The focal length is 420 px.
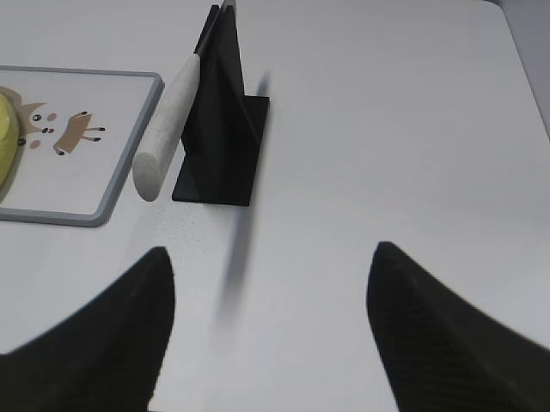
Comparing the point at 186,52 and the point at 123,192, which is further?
the point at 186,52

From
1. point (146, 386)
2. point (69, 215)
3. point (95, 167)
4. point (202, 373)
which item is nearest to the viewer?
point (146, 386)

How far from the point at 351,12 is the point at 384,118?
0.209m

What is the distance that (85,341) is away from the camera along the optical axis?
0.242 feet

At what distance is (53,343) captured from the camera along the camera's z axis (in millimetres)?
73

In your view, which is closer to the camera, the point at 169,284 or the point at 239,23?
the point at 169,284

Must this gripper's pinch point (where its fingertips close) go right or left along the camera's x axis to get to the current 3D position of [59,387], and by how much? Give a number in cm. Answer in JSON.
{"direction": "left", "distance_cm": 3.0}

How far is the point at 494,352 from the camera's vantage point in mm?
69

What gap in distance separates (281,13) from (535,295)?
472 millimetres

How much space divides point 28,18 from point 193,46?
0.259 meters

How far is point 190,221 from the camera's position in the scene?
406 millimetres

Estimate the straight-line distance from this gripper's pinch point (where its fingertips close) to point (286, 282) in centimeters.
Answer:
25.0

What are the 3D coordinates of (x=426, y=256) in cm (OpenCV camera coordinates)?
(13.3, 5.8, 37.5)

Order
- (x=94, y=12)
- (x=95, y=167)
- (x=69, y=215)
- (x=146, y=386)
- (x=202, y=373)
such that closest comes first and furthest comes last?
1. (x=146, y=386)
2. (x=202, y=373)
3. (x=69, y=215)
4. (x=95, y=167)
5. (x=94, y=12)

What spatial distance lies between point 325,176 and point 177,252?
0.539ft

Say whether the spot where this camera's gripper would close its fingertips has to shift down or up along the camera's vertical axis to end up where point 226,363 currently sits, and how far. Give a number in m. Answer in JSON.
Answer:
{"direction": "down", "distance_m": 0.109}

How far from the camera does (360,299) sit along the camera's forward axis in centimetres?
35.3

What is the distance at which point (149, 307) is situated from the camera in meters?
0.098

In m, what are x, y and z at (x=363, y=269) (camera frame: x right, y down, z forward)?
(0.076, 0.070, 0.369)

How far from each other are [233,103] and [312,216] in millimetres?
134

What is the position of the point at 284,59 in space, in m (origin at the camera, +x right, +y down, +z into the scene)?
(0.009, -0.169, 0.545)

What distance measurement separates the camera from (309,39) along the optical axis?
0.567 meters

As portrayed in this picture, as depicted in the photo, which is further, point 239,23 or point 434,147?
point 239,23

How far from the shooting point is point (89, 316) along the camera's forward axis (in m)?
0.083

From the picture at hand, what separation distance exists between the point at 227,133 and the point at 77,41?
0.308m

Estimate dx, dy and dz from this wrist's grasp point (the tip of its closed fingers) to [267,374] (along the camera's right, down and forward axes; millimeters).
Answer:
(-6, 115, 201)

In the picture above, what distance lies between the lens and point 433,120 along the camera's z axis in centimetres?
47.1
